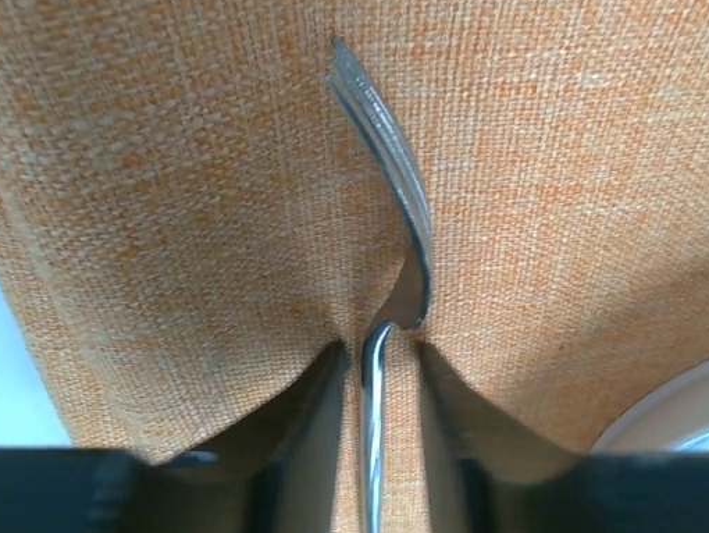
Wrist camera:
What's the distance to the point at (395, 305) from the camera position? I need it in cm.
From where the picture was taken, the point at (395, 305) is about 13.6 centimetres away.

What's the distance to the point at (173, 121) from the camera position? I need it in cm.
From where the picture was taken, the point at (173, 121) is about 9.7 centimetres away.

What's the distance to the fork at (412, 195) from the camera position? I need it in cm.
From where the picture was taken, the fork at (412, 195) is about 11.5 centimetres away.

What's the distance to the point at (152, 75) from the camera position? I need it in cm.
From where the picture was taken, the point at (152, 75) is about 9.2 centimetres away.

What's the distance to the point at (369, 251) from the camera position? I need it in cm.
From where the picture was taken, the point at (369, 251) is about 12.4 centimetres away.

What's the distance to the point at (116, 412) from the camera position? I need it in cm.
From where the picture was taken, the point at (116, 412) is about 14.7 centimetres away.

